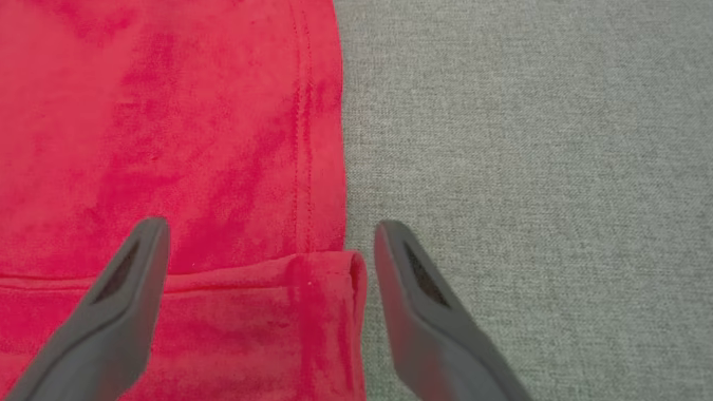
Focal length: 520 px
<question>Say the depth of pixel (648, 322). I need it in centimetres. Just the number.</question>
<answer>18.0</answer>
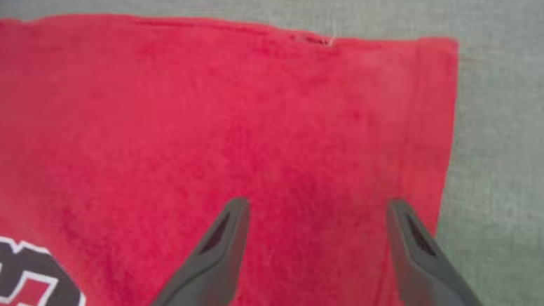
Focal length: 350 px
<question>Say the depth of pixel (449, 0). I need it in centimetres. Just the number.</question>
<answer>18.2</answer>
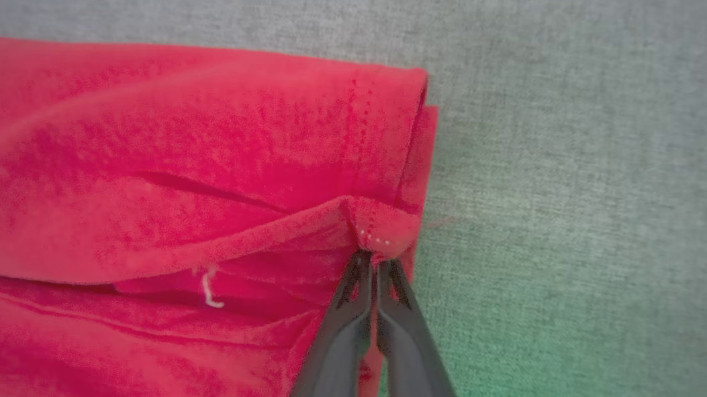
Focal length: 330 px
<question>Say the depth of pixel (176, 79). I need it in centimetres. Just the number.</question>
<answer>10.1</answer>
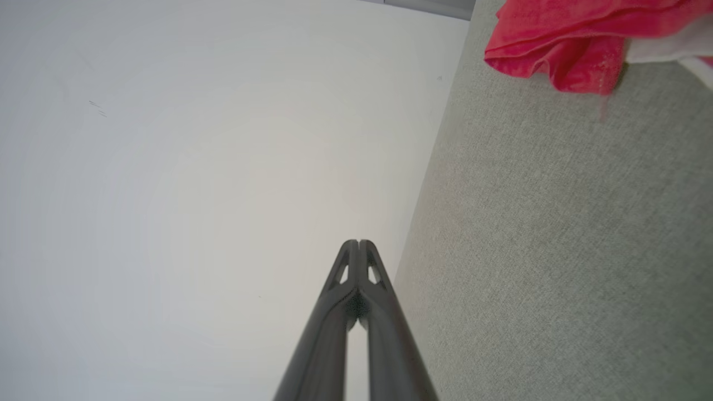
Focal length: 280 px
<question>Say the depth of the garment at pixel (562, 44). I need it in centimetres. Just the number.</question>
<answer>13.3</answer>
